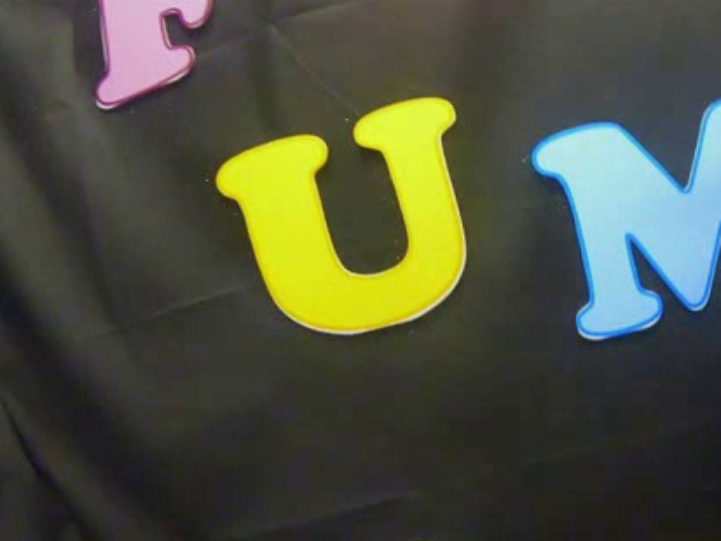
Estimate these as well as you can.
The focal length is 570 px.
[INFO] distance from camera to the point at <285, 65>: 71.6 cm
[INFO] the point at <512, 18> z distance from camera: 65.5 cm
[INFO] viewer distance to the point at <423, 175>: 71.4 cm
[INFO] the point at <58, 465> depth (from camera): 74.6 cm
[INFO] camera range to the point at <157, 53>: 71.8 cm
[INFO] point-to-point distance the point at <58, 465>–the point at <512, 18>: 95.6 cm
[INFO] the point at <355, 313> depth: 74.1 cm
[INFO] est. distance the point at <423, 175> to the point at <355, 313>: 21.9 cm
